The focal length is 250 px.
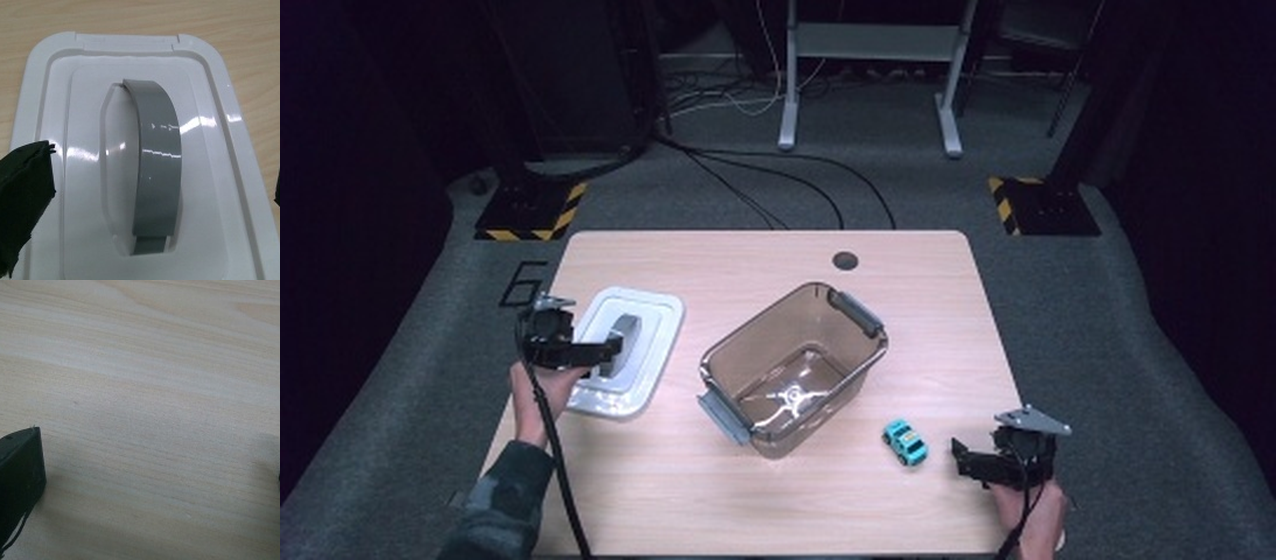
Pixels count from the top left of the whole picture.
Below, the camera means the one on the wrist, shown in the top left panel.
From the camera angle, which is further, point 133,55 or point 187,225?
point 133,55

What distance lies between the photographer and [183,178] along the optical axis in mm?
181

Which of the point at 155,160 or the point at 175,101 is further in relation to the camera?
the point at 175,101

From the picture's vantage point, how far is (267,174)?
19.0 cm

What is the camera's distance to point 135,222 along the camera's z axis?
5.46 inches

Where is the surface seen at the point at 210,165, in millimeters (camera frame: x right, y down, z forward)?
(53, 19, 188)

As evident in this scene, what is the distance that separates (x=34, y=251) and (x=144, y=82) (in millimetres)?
130

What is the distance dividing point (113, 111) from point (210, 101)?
0.082m

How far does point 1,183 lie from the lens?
2.58 inches

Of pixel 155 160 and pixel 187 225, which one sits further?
pixel 187 225

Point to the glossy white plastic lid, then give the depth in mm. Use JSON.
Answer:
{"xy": [239, 145], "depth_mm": 194}

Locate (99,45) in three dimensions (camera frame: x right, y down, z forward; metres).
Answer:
(-0.035, -0.082, 0.222)

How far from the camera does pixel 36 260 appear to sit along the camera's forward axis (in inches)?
5.64

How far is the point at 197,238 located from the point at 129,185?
0.057 m

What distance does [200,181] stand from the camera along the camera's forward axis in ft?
0.597

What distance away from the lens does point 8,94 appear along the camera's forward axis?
200 mm

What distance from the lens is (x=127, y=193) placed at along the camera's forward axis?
17.1 cm

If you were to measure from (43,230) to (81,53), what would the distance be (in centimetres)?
14.6
